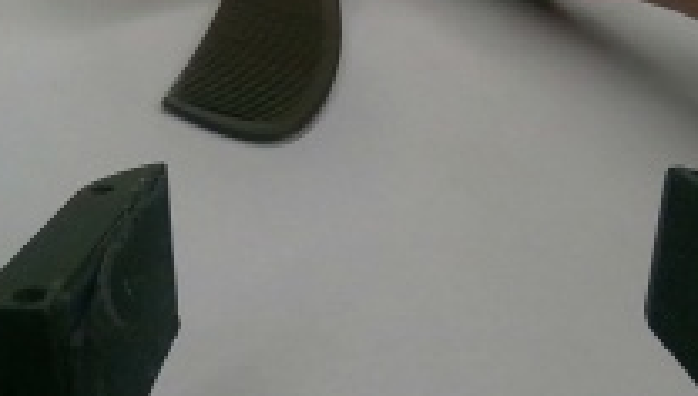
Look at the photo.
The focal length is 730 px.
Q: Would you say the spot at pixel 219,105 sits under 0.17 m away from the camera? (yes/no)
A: No.
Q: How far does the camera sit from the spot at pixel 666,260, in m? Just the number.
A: 0.109
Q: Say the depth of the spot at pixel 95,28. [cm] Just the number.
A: 26.3
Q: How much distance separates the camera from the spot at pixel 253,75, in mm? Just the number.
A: 265
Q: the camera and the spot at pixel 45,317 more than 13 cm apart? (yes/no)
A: No.
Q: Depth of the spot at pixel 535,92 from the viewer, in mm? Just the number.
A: 333
